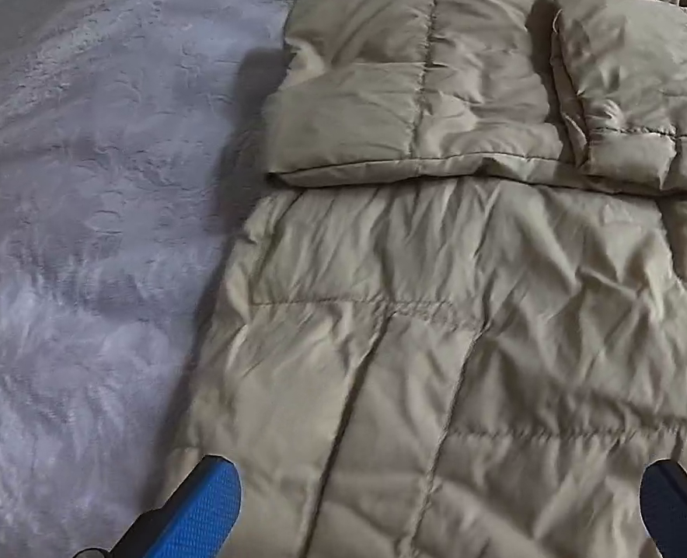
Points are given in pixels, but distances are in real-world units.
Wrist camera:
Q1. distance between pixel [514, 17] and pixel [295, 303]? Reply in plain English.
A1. I'd say 0.193 meters.

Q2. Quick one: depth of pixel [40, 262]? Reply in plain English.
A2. The camera is 0.285 meters from pixel [40, 262].

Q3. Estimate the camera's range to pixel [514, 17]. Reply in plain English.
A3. Around 0.225 meters.

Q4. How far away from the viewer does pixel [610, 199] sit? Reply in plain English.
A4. It's roughly 0.187 meters from the lens.

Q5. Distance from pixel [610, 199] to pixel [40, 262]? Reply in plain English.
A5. My estimate is 0.345 meters.

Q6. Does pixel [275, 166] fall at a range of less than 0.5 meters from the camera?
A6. yes

